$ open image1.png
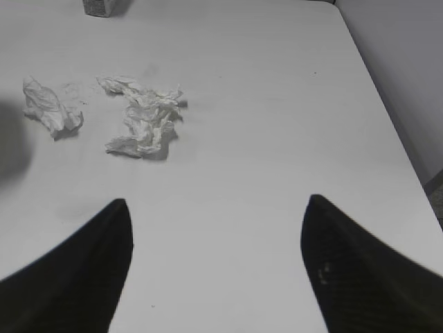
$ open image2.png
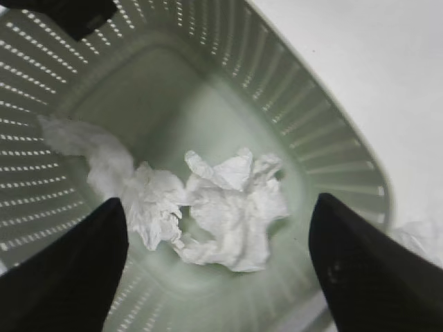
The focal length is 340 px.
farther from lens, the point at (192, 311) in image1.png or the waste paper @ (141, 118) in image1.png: the waste paper @ (141, 118) in image1.png
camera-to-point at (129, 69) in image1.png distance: 46.7 cm
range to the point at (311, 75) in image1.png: 48.9 cm
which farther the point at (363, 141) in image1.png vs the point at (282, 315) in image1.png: the point at (363, 141) in image1.png
